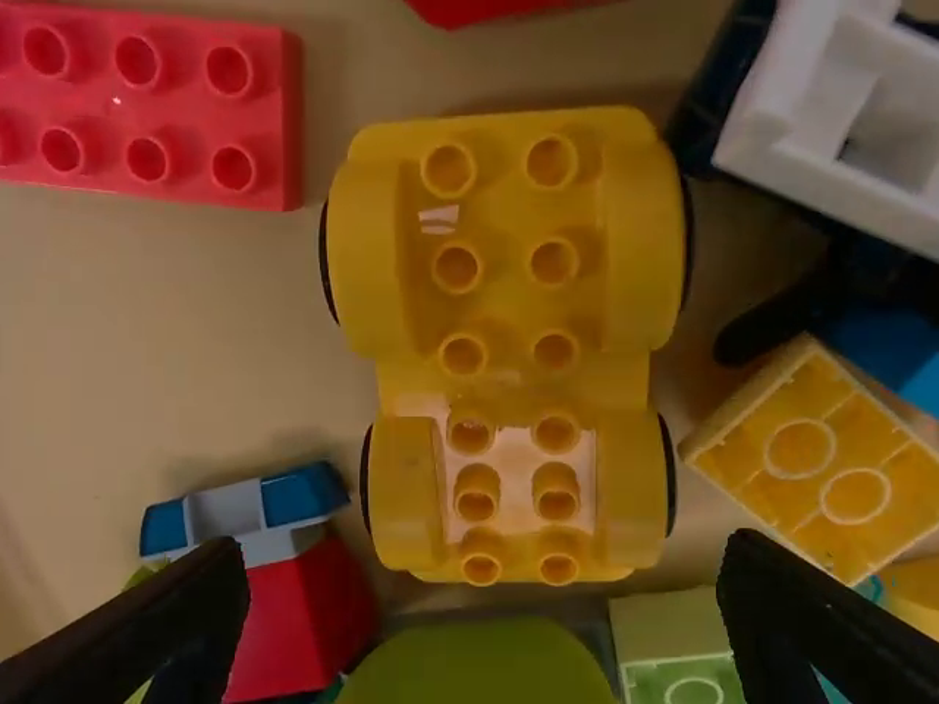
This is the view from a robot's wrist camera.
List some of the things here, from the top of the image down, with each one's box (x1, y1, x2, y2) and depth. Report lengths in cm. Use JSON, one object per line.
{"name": "white toy block", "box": [713, 0, 939, 261], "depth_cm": 6.2}
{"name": "black plastic part", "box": [665, 0, 778, 179], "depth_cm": 9.6}
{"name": "red toy brick", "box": [0, 3, 302, 211], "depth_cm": 10.4}
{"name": "yellow toy brick", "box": [321, 107, 687, 585], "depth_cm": 10.1}
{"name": "yellow toy brick", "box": [679, 336, 939, 585], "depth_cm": 11.0}
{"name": "blue and gray toy piece", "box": [139, 462, 349, 568], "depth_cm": 13.0}
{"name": "red toy brick", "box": [224, 534, 379, 703], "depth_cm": 12.9}
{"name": "green rounded toy block", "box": [609, 587, 745, 704], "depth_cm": 13.2}

